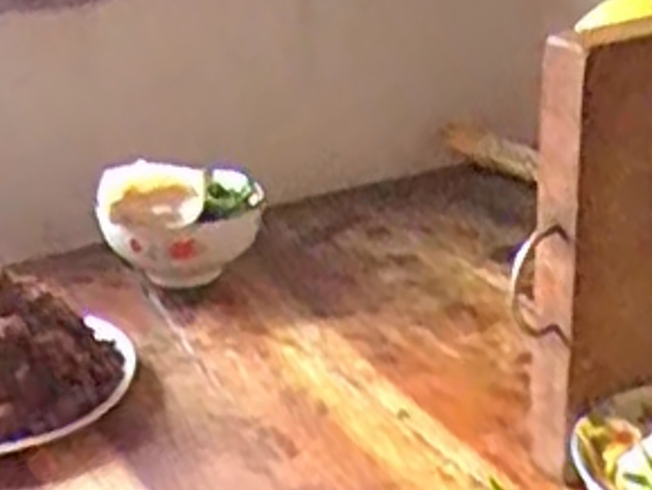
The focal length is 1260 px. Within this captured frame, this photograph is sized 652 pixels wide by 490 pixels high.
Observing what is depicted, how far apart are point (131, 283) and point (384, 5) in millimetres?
526

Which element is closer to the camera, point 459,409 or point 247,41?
point 459,409

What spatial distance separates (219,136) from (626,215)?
32.79 inches

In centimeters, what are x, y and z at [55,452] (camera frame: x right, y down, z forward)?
(-18.1, 13.9, 87.2)

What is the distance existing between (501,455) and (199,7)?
691 millimetres

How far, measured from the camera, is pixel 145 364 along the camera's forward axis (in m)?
0.971

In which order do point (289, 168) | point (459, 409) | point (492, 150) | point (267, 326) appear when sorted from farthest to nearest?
point (289, 168)
point (492, 150)
point (267, 326)
point (459, 409)

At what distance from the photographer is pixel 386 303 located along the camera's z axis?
1086 mm

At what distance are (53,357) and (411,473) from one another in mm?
262

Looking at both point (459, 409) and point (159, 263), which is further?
point (159, 263)

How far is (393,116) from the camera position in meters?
1.648

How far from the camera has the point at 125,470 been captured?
0.861 m

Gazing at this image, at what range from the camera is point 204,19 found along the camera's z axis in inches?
54.52

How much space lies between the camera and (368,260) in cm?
117.9

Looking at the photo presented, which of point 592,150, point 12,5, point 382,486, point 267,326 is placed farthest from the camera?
point 12,5

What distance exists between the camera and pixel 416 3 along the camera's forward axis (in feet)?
4.961

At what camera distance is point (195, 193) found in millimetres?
1057

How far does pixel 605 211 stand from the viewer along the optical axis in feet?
2.567

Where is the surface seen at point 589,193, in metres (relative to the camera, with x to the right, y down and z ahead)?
(0.161, -0.032, 0.762)

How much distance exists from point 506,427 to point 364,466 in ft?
0.383

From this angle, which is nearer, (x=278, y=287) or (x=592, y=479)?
(x=592, y=479)

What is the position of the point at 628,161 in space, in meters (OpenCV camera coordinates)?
(0.188, -0.052, 0.772)

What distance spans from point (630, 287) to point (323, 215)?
490mm
